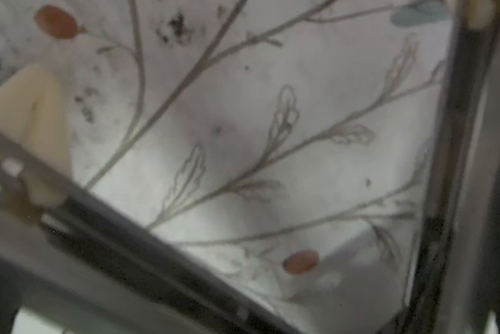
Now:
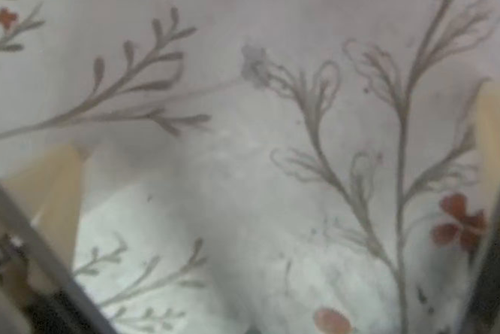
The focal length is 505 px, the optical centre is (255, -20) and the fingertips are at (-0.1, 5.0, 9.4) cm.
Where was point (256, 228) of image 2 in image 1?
out of view
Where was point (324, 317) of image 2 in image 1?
[47, 18]
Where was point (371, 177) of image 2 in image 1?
out of view
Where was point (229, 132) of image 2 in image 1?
out of view
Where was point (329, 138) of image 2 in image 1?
out of view
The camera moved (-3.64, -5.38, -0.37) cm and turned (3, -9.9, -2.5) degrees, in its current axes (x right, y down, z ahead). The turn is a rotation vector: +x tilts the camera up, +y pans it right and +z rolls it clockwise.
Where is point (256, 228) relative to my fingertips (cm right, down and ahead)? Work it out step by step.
Match in image 1: out of view, so can't triangulate
Depth ~ 10.0 cm
Right of the camera ~ 0.0 cm
Down from the camera ~ 4.6 cm
Offset = (right, down, depth) - fingertips = (0.0, 4.6, 10.0) - (-0.1, 5.0, 9.4) = (0.1, -0.4, 0.6) cm
If I closed now, would that point be between the fingertips? maybe
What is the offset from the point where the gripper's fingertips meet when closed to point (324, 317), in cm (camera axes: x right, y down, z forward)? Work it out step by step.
Match in image 1: (47, 18)
Lens distortion: small
Without the rotation = (47, 18) rotated by (-3, 9.9, 2.5) degrees = (141, 35)
Disparity in y = 35 - 317 = -282 px
Pixels from centre = 35 - (-20) = 55 px
Depth = (focal length * move down - pixels from centre * move ahead) / disparity = (505 * (-5.38) - 55 * (-0.37)) / (-282) = (-2716.9 - (-20.35)) / (-282) = -2696.55 / (-282) = 9.6 cm
Right of the camera ~ 1.3 cm
Down from the camera ~ 6.0 cm
Offset = (right, down, depth) - fingertips = (1.3, 6.0, 9.6) - (-0.1, 5.0, 9.4) = (1.4, 1.0, 0.2) cm
If I closed now, would that point be between the fingertips? yes
